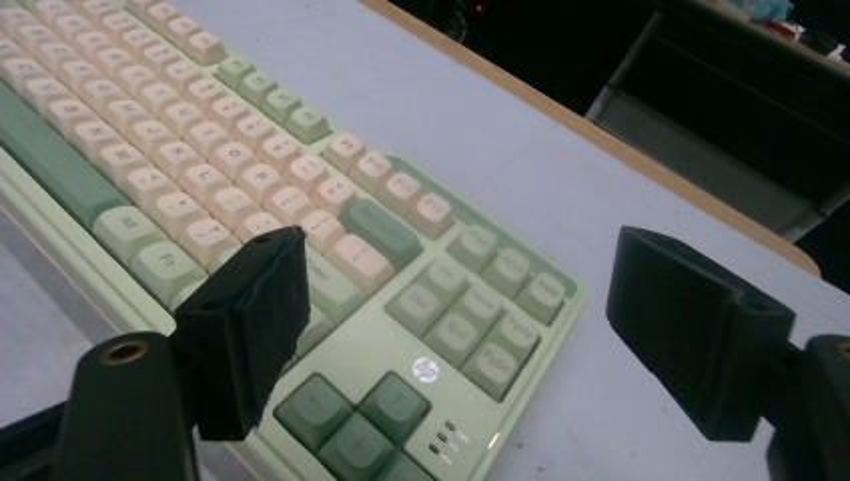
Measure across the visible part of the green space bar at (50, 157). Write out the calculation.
True span ≈ 1.8 cm
Edge pixels: (32, 176), (66, 142)
Span in the image = √((66 − 32)² + (176 − 142)²) = 48 px
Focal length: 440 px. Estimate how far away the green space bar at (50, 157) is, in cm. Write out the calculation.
Distance = focal length × true span / span in the image = 440 × 1.8 / 48 = 16.5 cm
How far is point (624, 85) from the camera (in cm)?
150.6
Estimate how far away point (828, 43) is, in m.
1.000
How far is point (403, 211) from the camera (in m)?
0.212
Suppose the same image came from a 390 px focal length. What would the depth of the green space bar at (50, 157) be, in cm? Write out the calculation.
Distance = focal length × true span / span in the image = 390 × 1.8 / 48 = 14.6 cm
